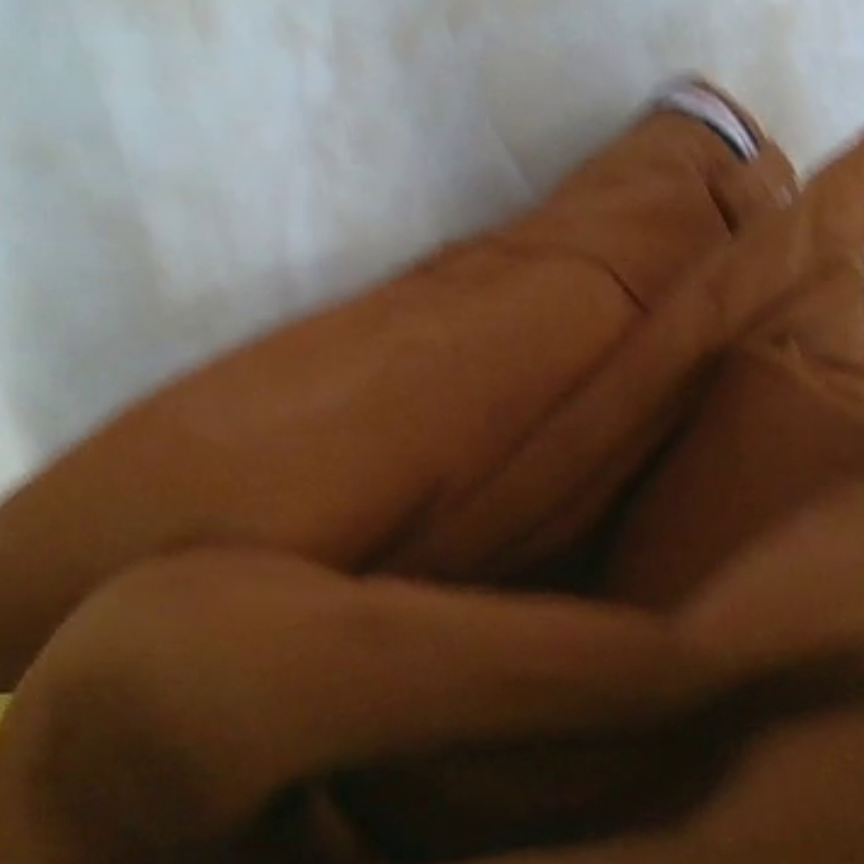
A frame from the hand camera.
**Question:** In this camera frame, is the small pale striped label near (715, 112) above or below where the gripper is pointing, i.e. should it move up or down? Tell me briefly.
**Answer:** Up, toward the small pale striped label near (715, 112).

**Question:** Give me the range from the camera to the long pants near (569, 543). Tell me briefly.
**Answer:** I'd estimate 203 mm.

**Question:** To grab the small pale striped label near (715, 112), do I steer left or right? Tell me briefly.
**Answer:** For the small pale striped label near (715, 112), it's right.

**Question:** If the jaws kept going straight ahead, would they pass within 22 mm of the long pants near (569, 543)? Answer yes or no.
**Answer:** No

**Question:** The small pale striped label near (715, 112): how far in front of the fingers, along the direction the hand points? Tell me briefly.
**Answer:** About 202 mm, forward only.

